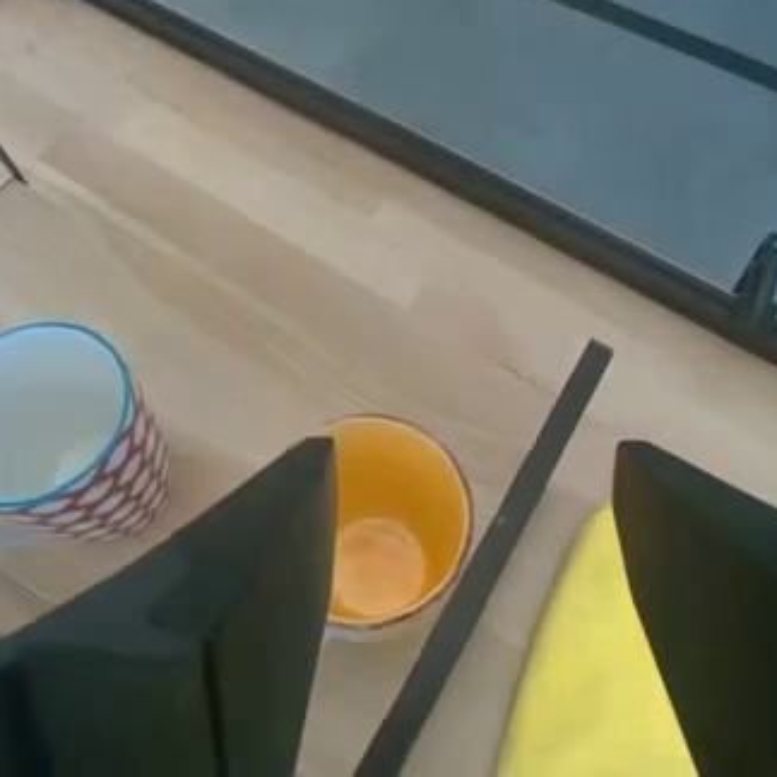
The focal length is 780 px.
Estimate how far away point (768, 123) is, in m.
1.77
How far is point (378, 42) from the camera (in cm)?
191.7
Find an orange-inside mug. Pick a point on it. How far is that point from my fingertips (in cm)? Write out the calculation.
Where the fingertips would meet: at (496, 479), depth ≈ 10.9 cm
Orange-inside mug: at (402, 489), depth ≈ 36.7 cm
Ahead = object depth - fingertip depth = 36.7 - 10.9 = 25.8 cm
Right of the fingertips ≈ -1.9 cm
Down from the fingertips ≈ 4.9 cm
Distance = √(ahead² + right² + down²) = √(25.8² + (-1.9)² + 4.9²) = 26.3 cm
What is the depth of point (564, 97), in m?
1.82
